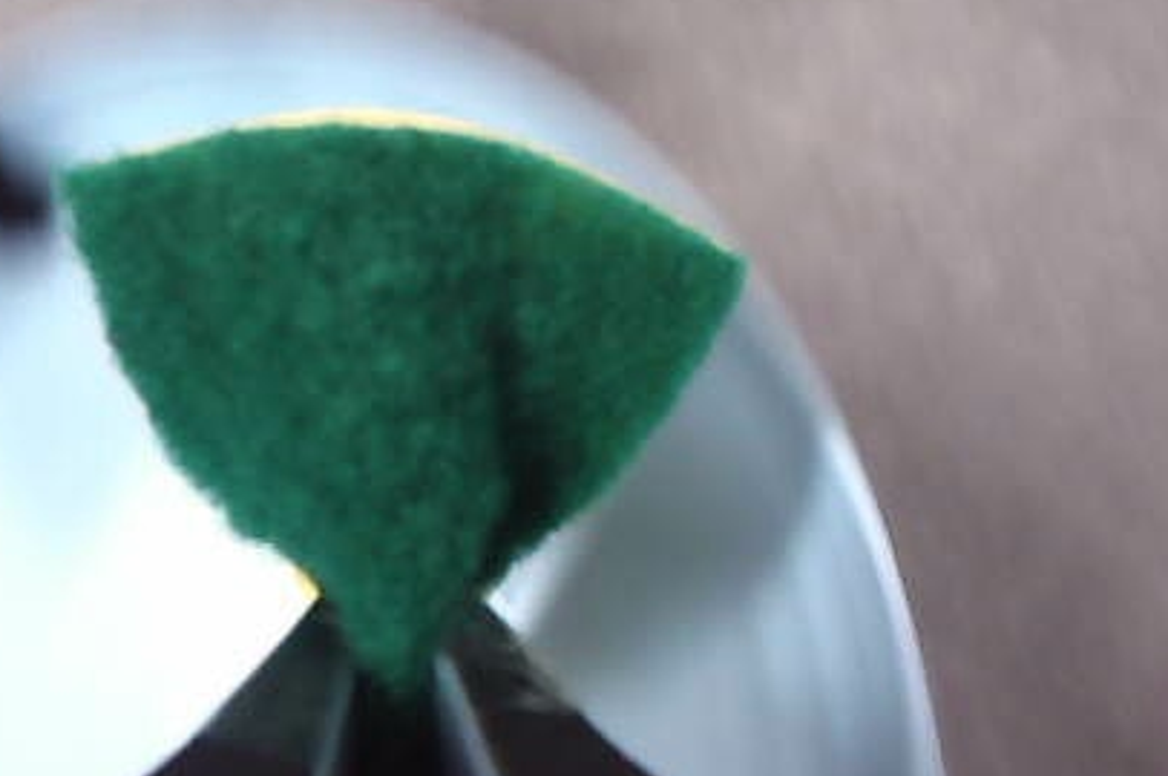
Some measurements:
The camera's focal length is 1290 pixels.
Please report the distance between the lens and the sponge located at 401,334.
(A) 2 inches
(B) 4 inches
(B)
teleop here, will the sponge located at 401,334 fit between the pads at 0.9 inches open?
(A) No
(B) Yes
(A)
